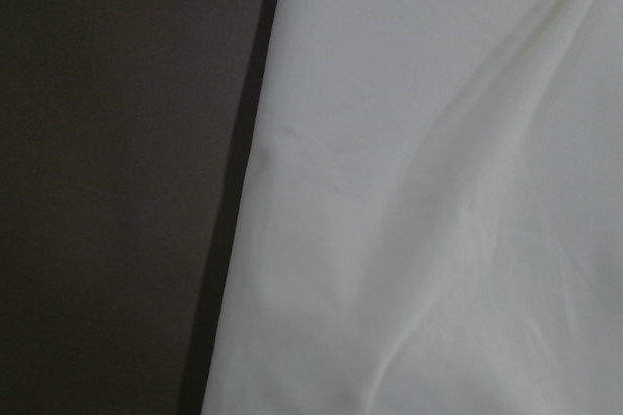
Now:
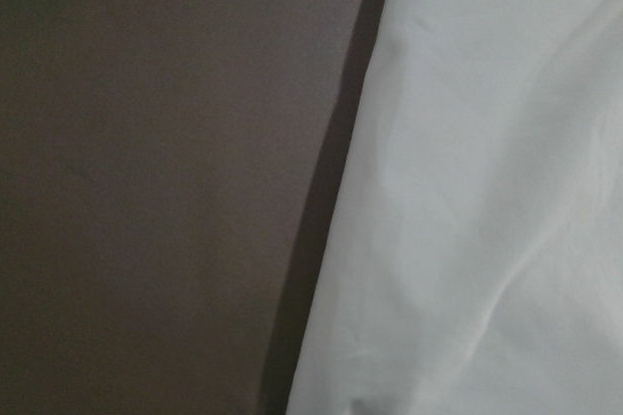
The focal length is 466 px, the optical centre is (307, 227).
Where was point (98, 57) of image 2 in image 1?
out of view
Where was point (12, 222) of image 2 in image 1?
out of view
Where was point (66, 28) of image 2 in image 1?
out of view
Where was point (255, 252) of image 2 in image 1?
[135, 385]
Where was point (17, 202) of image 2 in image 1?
out of view
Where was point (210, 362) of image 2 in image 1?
out of view
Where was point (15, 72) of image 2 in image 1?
out of view
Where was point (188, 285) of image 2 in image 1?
out of view
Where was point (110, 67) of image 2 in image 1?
out of view
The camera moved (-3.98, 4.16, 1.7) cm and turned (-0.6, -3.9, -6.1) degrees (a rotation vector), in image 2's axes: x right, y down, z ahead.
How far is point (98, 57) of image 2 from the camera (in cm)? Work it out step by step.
Match in image 1: out of view, so can't triangulate
Depth ≈ 14.7 cm
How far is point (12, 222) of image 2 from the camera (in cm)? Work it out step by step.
Match in image 1: out of view, so can't triangulate
Depth ≈ 13.4 cm
